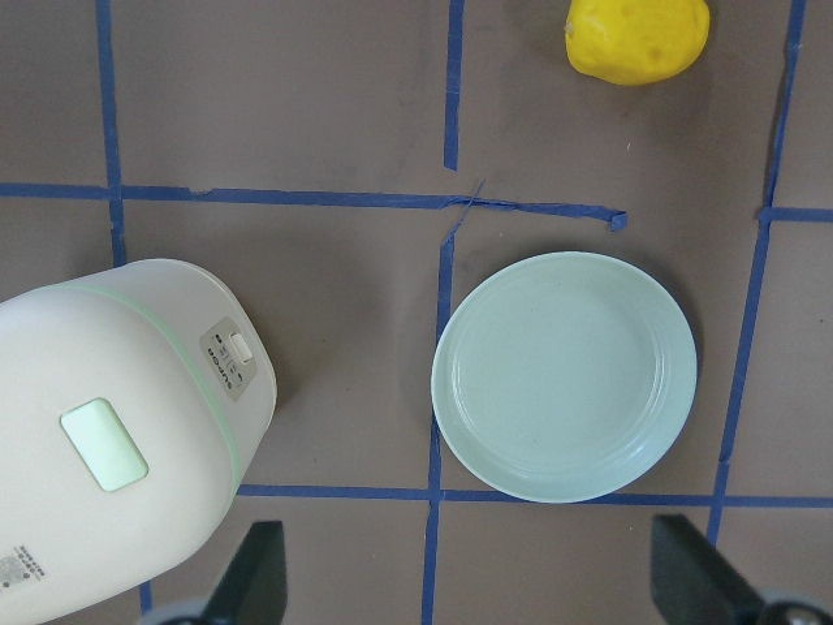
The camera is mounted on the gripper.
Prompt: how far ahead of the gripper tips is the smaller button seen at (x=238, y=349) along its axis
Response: Roughly 23.0 centimetres.

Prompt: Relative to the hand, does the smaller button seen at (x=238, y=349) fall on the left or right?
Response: My answer: left.

